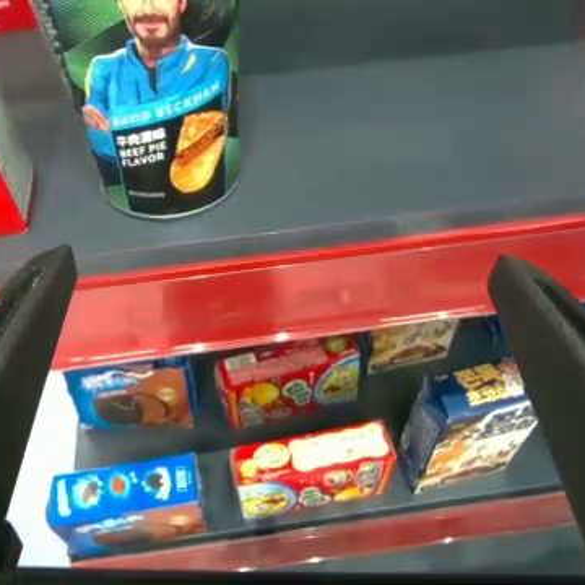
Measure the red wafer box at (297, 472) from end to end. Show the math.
Physical size ≈ 14.9 cm
Edge pixels: (237, 485), (393, 453)
Apparent size = sqrt((393 - 237)^2 + (485 - 453)^2) = 159 px
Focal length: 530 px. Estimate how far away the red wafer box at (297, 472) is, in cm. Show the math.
Depth = focal length * physical size / apparent size = 530 * 14.9 / 159 = 49.7 cm
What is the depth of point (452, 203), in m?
0.218
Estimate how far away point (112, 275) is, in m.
0.212
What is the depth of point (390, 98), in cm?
28.6
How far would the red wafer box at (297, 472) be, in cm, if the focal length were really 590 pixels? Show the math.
Depth = focal length * physical size / apparent size = 590 * 14.9 / 159 = 55.3 cm
